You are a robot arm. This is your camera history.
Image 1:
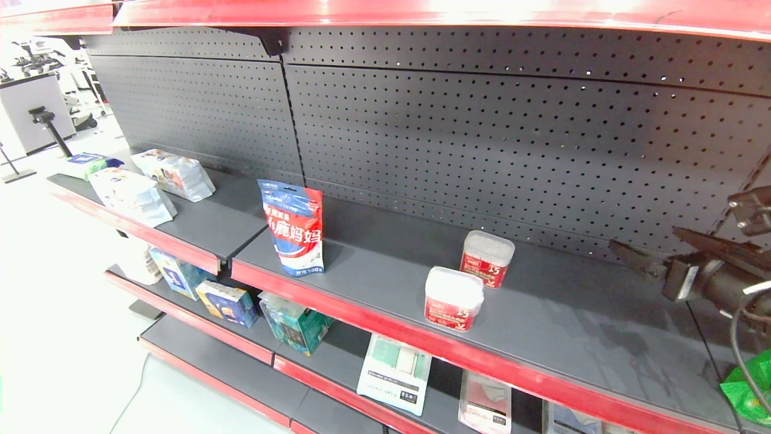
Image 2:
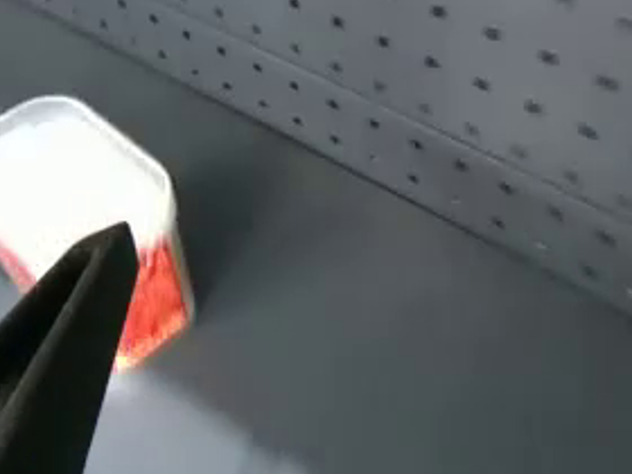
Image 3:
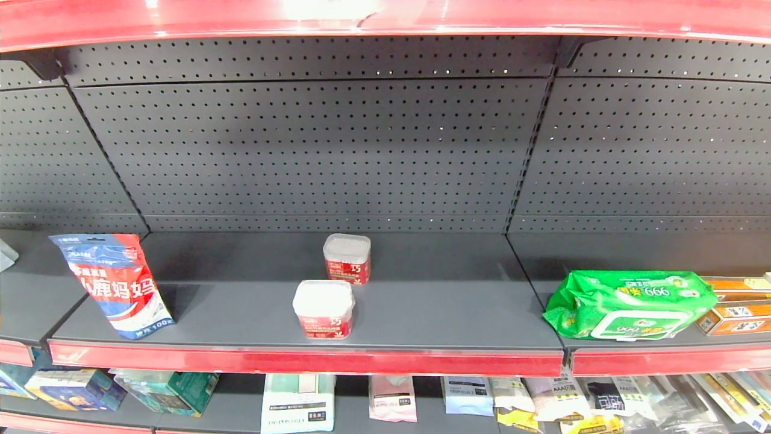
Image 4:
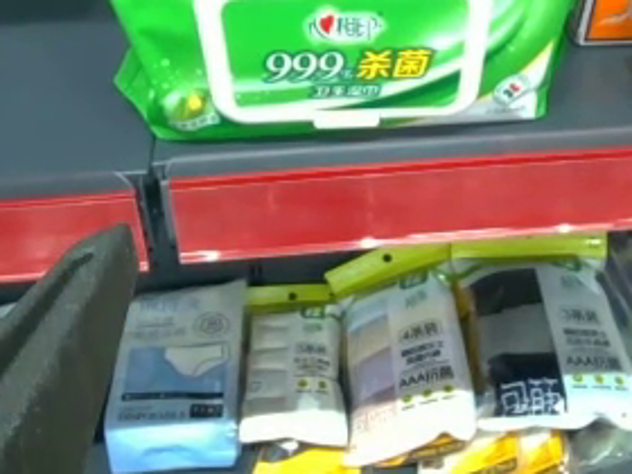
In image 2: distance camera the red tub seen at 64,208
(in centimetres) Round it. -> approx. 29 centimetres
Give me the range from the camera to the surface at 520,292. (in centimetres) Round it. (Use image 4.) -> approx. 70 centimetres
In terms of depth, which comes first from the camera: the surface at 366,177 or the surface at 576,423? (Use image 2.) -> the surface at 576,423
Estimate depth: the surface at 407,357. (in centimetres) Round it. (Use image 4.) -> approx. 69 centimetres
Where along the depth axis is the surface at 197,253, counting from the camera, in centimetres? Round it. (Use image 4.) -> approx. 35 centimetres
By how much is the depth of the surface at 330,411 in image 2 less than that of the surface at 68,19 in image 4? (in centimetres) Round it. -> 13 centimetres
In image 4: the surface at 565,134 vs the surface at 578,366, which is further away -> the surface at 578,366
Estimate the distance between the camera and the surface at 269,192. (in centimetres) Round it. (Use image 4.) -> approx. 34 centimetres
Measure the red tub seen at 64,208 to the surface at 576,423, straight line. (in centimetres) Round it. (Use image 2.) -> approx. 23 centimetres
